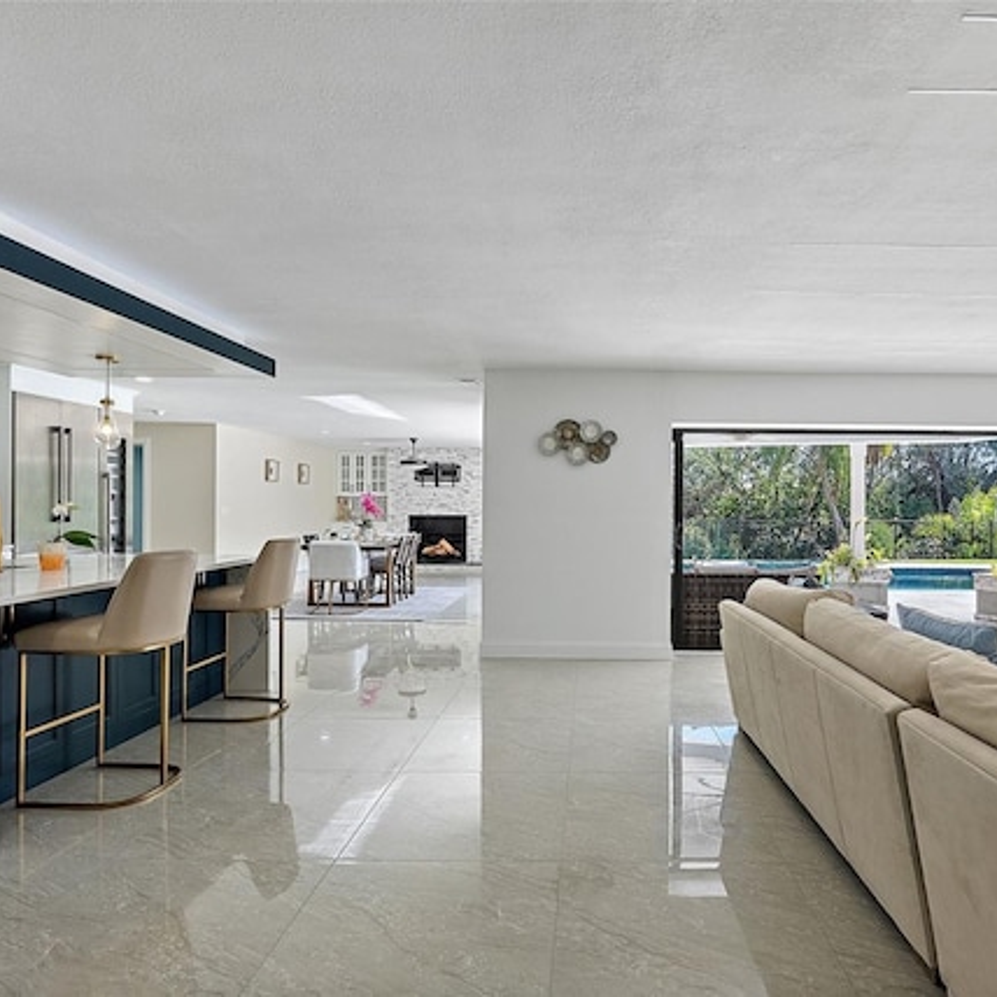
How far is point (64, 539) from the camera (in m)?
4.04
